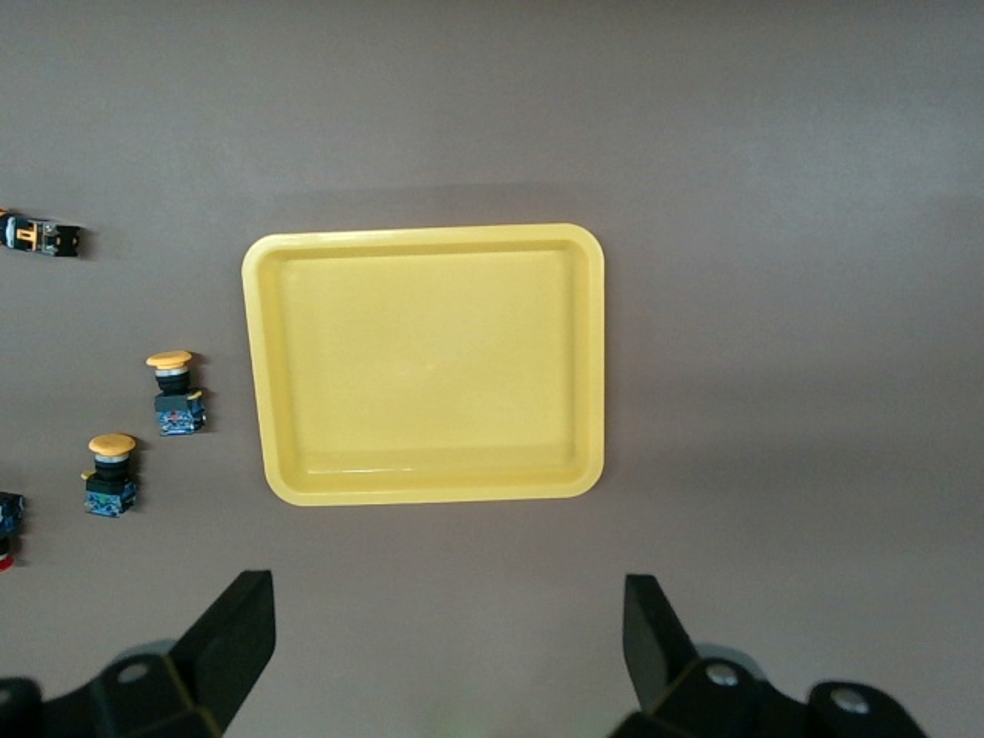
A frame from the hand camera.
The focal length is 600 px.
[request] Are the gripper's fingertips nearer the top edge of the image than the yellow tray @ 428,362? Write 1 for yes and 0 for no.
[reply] 0
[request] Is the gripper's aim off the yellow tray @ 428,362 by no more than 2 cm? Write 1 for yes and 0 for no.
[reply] 0
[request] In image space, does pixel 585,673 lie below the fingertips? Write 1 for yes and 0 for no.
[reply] 1
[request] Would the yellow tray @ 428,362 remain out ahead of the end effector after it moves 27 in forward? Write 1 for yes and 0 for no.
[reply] 0
